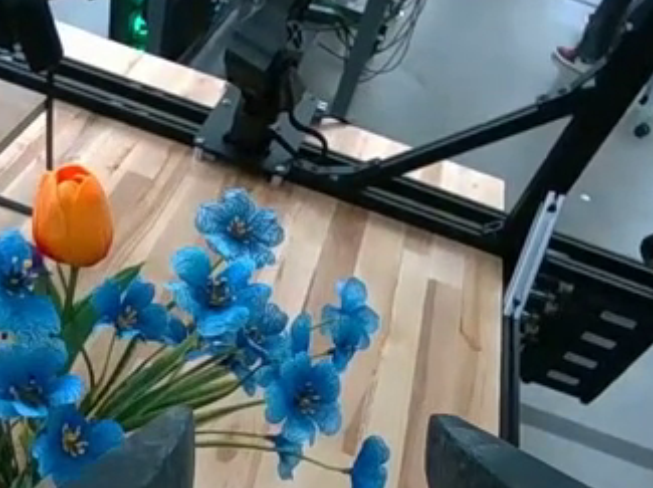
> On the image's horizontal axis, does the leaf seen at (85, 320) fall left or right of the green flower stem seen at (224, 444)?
left
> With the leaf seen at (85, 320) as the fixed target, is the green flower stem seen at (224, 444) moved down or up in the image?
up
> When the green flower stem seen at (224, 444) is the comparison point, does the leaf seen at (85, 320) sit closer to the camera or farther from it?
closer
